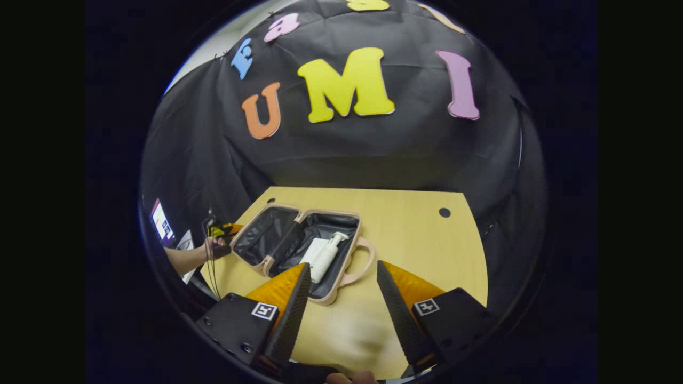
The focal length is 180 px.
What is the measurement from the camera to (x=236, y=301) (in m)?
0.074

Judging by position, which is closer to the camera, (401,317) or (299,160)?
(401,317)

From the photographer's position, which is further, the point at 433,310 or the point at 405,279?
the point at 405,279

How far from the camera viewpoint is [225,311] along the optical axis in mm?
62

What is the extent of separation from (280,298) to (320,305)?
403 mm

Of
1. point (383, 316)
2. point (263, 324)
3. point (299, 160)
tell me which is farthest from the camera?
point (299, 160)

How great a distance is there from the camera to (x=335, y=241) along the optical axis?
0.526 metres

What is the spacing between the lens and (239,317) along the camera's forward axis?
0.198 ft

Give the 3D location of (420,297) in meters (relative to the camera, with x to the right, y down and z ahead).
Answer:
(0.051, 0.063, 0.088)

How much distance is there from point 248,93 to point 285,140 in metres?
0.332

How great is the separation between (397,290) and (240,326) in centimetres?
9.7

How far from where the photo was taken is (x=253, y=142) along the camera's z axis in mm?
739

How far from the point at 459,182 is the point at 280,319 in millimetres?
858

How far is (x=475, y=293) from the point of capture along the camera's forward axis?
0.319 m

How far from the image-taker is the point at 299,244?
22.64 inches

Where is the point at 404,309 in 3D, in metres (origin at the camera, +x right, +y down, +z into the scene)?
(0.037, 0.066, 0.080)

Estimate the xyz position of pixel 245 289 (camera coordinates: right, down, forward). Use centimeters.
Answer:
(-33.0, 32.2, 48.0)

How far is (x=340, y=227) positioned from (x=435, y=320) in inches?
21.63

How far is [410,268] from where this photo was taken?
0.463m

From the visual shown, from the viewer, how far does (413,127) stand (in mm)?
567

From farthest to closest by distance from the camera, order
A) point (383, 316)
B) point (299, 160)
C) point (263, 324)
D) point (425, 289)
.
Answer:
point (299, 160) > point (383, 316) > point (425, 289) > point (263, 324)

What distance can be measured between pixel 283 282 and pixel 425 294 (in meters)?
0.099
